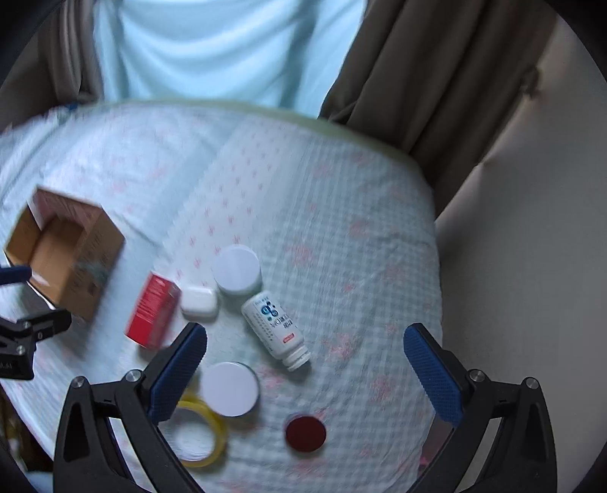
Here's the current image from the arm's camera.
From point [162, 222], how far is point [473, 222]?
A: 163.6 cm
B: 75.3 cm

B

does point [178, 240] exceed 20 cm in distance from the camera
A: Yes
B: No

A

which is nearer, point [354, 126] or point [365, 327]
A: point [365, 327]
B: point [354, 126]

A

Report the depth value at point [473, 222].
A: 75.4 cm
B: 52.3 cm
C: 108.5 cm

B

